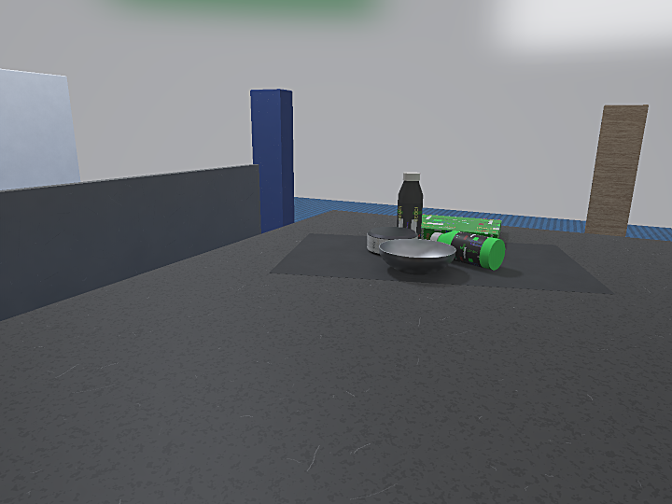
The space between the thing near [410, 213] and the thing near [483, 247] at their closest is 6 cm.
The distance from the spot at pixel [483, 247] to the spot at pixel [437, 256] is 7 cm.
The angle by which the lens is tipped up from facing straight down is 75 deg.
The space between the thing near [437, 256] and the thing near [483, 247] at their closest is 1 cm.
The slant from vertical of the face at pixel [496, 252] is 0 deg.
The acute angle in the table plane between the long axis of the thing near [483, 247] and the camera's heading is 42 deg.
